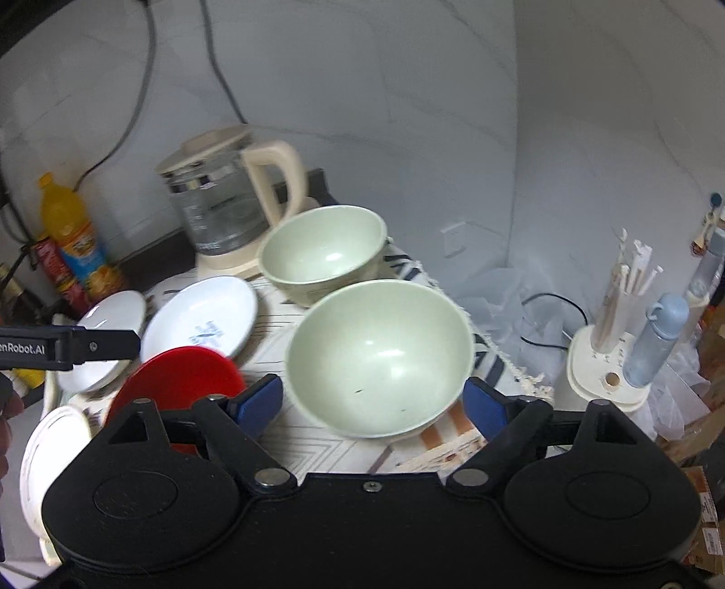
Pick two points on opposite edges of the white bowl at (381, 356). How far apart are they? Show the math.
True size ≈ 14.1 cm
Edge pixels: (379, 280), (379, 437)
Apparent size = 437 - 280 = 157 px
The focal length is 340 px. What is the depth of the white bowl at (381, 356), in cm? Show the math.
Distance from the camera = focal length · true size / apparent size = 340 · 14.1 / 157 = 30.5 cm
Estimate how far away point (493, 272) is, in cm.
101.4
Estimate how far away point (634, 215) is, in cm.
56.5
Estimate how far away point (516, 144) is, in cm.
80.2
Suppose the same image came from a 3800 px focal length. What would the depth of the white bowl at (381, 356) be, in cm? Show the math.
Distance from the camera = focal length · true size / apparent size = 3800 · 14.1 / 157 = 341.3 cm
